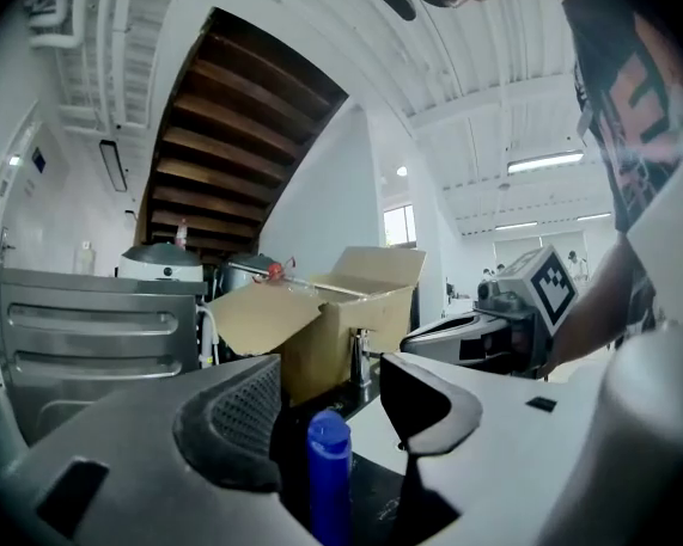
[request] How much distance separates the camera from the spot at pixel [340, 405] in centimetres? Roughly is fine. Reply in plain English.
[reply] Maybe 39 cm.
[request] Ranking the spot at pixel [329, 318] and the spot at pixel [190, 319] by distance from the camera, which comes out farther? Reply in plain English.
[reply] I'd go with the spot at pixel [329, 318].
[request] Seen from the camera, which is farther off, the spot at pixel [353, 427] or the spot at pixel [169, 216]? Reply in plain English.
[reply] My answer is the spot at pixel [169, 216].
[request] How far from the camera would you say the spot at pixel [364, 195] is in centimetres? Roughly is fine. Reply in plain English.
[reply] The spot at pixel [364, 195] sits about 124 cm away.
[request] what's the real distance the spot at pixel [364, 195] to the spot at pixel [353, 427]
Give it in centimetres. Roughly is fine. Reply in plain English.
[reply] They're about 129 cm apart.
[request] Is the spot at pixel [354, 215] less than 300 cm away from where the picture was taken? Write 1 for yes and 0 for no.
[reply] 1
